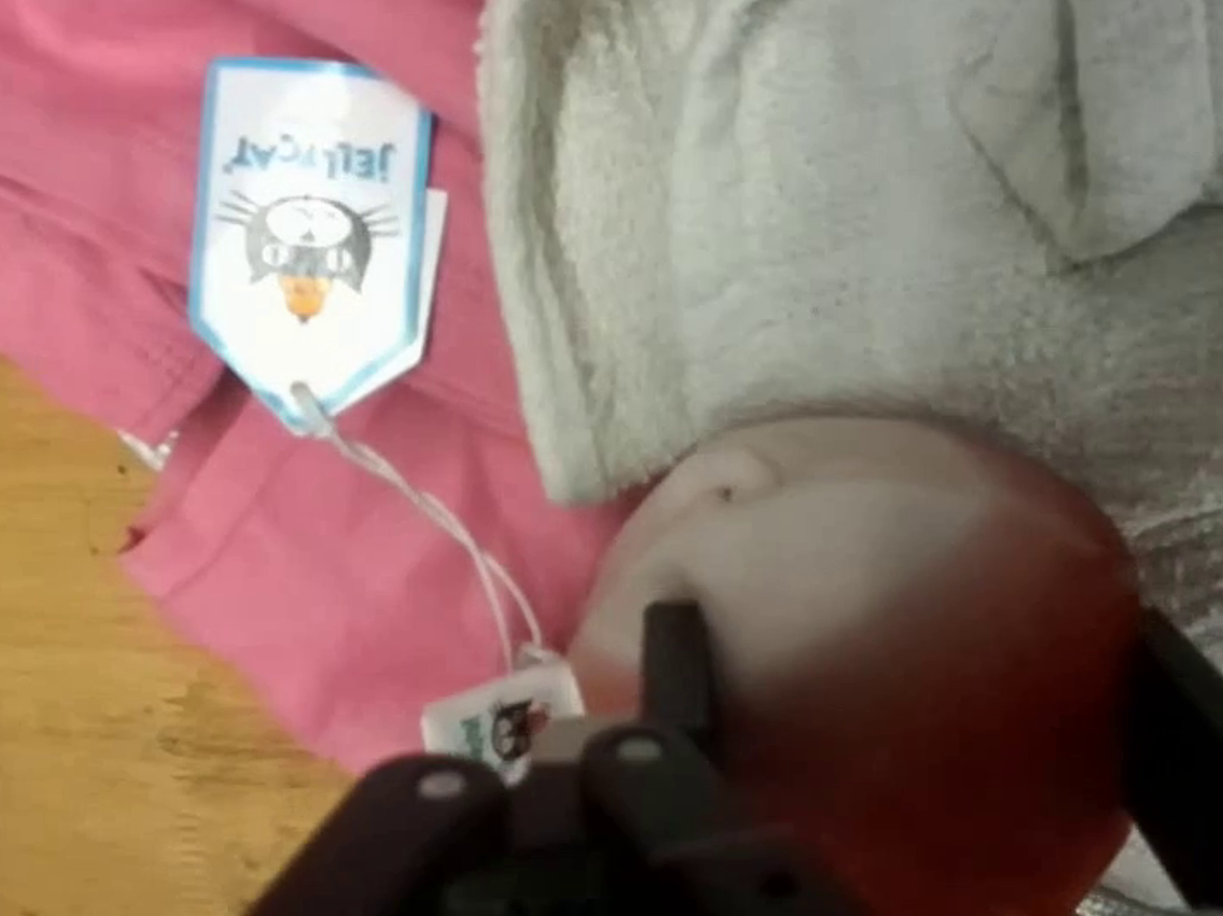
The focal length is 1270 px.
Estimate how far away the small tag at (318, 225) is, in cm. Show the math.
True size: about 5.2 cm
Endpoints: (301, 430), (332, 62)
Size in pixels = sqrt((332 - 301)^2 + (430 - 62)^2) = 369 px
Depth = focal length * true size / size in pixels = 1270 * 5.2 / 369 = 17.9 cm
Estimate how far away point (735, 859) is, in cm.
9.9
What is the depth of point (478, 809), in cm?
11.3
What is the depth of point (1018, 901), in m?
0.155
